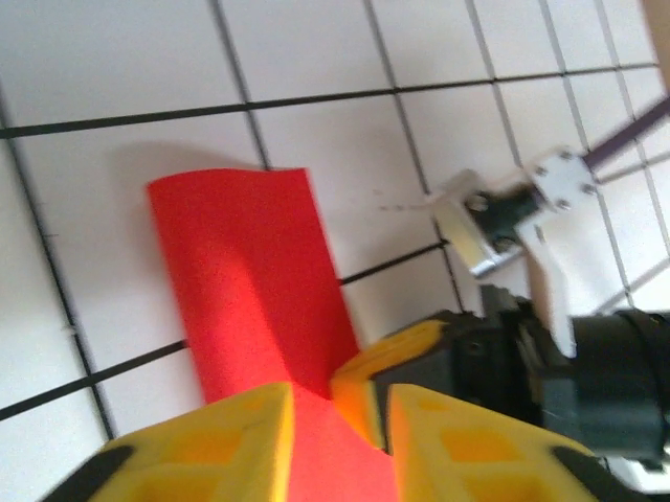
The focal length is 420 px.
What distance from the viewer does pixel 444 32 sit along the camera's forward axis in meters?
0.287

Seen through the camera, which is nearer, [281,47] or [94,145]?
[94,145]

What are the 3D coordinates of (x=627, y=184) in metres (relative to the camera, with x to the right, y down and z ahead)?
(0.280, -0.066, 0.390)

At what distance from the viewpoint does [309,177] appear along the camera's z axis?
0.719ft

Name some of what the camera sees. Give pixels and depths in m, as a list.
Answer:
- red paper (252, 283): 0.197 m

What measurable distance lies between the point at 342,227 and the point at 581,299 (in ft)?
0.738

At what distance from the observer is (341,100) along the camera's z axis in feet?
0.775

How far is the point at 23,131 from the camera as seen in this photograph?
6.27 inches

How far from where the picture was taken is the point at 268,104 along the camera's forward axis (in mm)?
213

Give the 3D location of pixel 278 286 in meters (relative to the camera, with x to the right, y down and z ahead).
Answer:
(-0.027, 0.016, 0.203)

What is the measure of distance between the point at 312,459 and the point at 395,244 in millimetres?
123

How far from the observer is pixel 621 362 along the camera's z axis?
0.499ft

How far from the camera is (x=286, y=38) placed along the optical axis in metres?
0.223

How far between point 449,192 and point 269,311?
10.0 cm

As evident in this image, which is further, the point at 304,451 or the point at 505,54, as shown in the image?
the point at 505,54

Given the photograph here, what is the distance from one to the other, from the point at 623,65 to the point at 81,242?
0.505 m

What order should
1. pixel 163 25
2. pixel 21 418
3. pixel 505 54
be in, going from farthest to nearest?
pixel 505 54, pixel 163 25, pixel 21 418

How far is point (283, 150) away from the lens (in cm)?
21.4
